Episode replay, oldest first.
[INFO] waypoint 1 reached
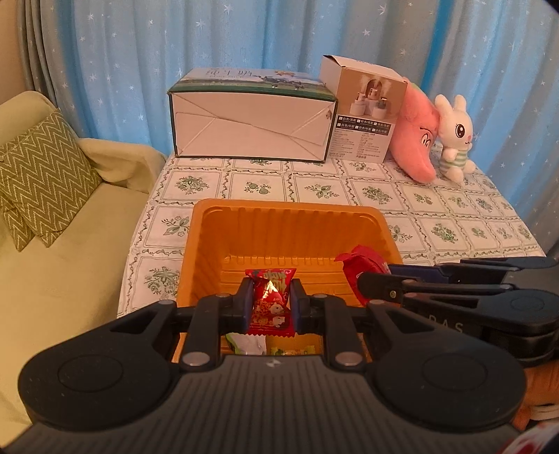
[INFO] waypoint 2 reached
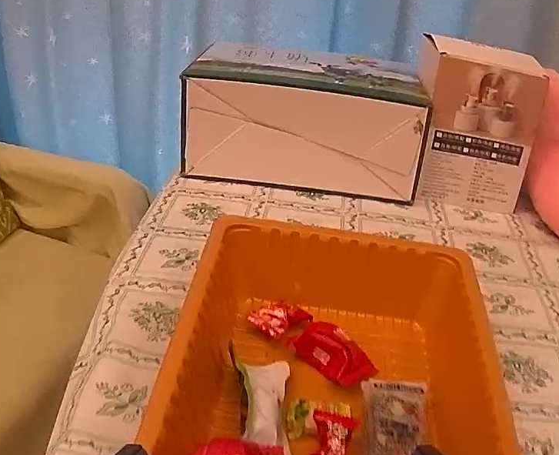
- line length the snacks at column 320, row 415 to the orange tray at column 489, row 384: 112 millimeters
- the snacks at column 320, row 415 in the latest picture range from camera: 358 millimeters
